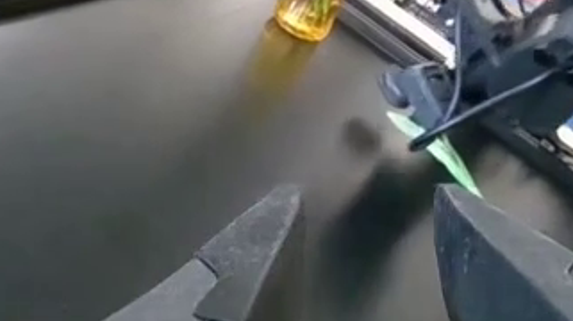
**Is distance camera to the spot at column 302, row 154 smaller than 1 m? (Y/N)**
Y

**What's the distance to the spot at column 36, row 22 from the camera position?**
0.465 m

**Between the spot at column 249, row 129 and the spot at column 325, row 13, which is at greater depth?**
The spot at column 325, row 13

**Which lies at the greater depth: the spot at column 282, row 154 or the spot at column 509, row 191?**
The spot at column 509, row 191

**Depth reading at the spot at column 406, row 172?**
0.538 m

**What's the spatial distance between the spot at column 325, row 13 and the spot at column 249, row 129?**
0.214 m

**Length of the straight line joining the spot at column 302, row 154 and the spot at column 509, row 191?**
0.248 m

